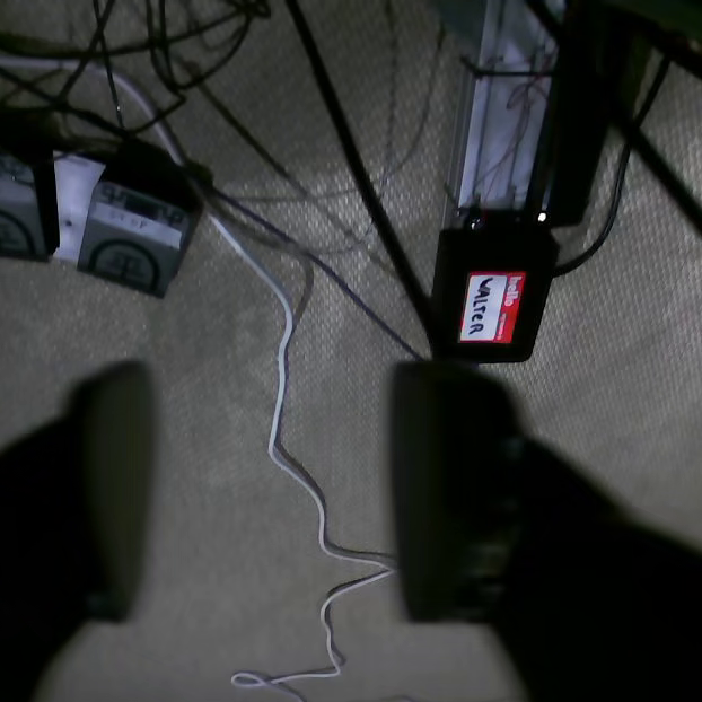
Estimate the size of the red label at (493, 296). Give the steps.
True span ≈ 6.8 cm
Edges: (486, 343), (498, 271)
Apparent span = sqrt((498 - 486)^2 + (343 - 271)^2) = 73 px
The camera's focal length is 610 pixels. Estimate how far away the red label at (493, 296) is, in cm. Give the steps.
Depth = focal length * true span / apparent span = 610 * 6.8 / 73 = 56.8 cm
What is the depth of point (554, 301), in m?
0.674
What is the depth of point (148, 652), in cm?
110.5
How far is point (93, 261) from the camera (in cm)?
59.2
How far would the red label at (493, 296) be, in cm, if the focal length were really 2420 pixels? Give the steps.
Depth = focal length * true span / apparent span = 2420 * 6.8 / 73 = 225.4 cm
